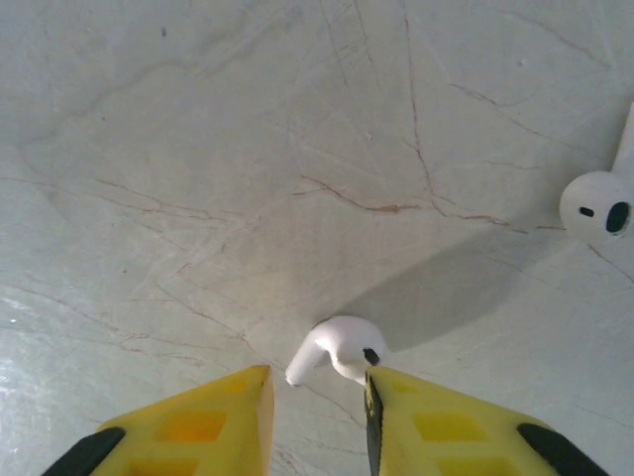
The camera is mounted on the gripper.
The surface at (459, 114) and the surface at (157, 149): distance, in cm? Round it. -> 7 cm
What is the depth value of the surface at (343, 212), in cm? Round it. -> 10 cm
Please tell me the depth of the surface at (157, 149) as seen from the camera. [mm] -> 96 mm
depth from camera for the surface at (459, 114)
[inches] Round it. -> 3 in
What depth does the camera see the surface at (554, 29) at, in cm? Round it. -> 8 cm
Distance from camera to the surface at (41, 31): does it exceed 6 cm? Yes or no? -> yes
